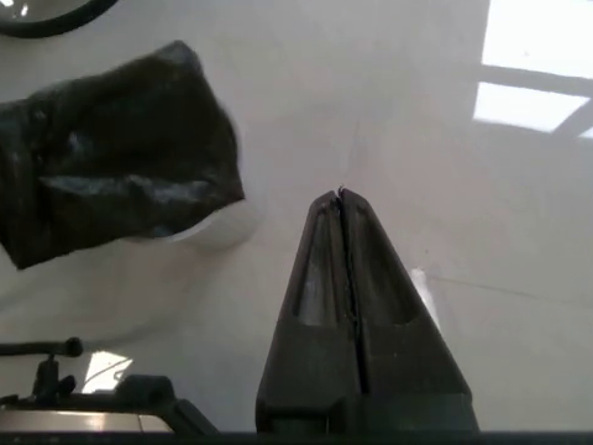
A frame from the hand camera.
The camera sees pixel 455,223 at a depth of sixty-five centimetres.
The camera is separated from pixel 523,333 by sixty-one centimetres.
Comparing pixel 473,226 and pixel 253,46, the smaller distance from the camera belongs to pixel 473,226.
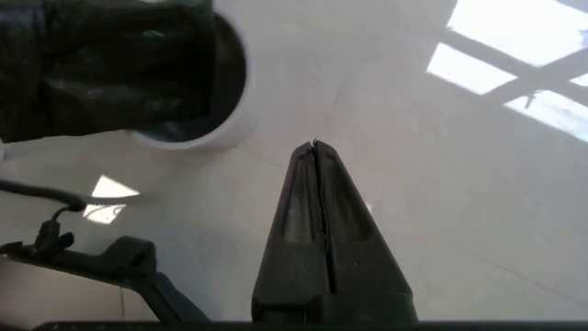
The camera sees pixel 159,198 at a depth of sixty-eight centimetres.
The camera is separated from pixel 565,191 by seventy-two centimetres.
